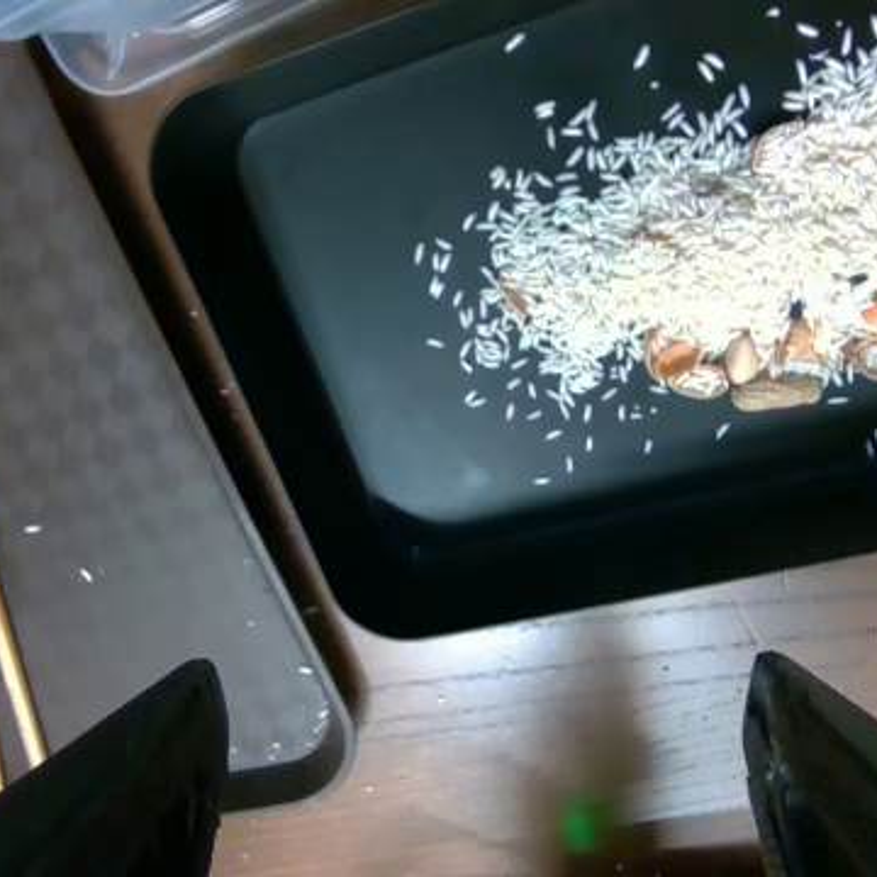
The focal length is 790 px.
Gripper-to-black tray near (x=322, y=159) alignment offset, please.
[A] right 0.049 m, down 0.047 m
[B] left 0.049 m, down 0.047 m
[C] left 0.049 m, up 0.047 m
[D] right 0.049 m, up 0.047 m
[C] left 0.049 m, up 0.047 m
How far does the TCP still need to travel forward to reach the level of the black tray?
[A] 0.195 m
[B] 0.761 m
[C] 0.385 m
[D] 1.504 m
[A] 0.195 m
